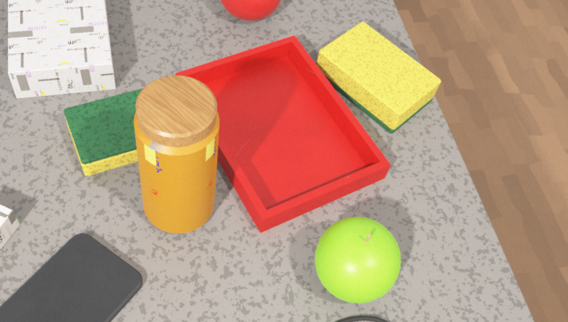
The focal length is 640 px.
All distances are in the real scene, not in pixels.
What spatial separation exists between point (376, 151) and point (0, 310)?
0.355 meters

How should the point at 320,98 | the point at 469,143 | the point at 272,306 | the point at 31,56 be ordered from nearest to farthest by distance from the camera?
the point at 272,306
the point at 31,56
the point at 320,98
the point at 469,143

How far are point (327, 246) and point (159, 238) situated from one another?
0.152 metres

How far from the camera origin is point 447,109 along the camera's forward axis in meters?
1.668

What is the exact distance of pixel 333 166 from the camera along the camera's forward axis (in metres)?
0.625

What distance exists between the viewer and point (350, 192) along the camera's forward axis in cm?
61.2

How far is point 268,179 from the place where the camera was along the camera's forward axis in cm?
60.7

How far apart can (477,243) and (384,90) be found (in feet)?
0.579

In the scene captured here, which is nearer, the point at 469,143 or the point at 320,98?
the point at 320,98

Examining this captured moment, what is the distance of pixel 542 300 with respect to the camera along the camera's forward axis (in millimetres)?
1388

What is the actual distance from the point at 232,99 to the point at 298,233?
16.3 cm

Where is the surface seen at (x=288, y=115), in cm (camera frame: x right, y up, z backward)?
(0.4, 4.7, -65.5)

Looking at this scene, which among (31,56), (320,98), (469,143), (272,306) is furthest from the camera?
(469,143)

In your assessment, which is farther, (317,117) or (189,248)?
(317,117)

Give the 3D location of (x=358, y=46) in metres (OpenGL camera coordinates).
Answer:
(0.079, 0.121, -0.679)

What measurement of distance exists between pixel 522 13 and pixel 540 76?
0.254 metres

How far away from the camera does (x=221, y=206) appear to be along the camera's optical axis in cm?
58.8

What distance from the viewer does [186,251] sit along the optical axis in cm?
55.8

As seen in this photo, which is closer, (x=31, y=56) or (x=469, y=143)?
(x=31, y=56)

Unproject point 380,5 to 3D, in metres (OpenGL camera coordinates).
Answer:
(0.117, 0.188, -0.772)

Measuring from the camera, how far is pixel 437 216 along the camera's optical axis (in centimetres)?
61.1

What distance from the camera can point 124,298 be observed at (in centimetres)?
51.9
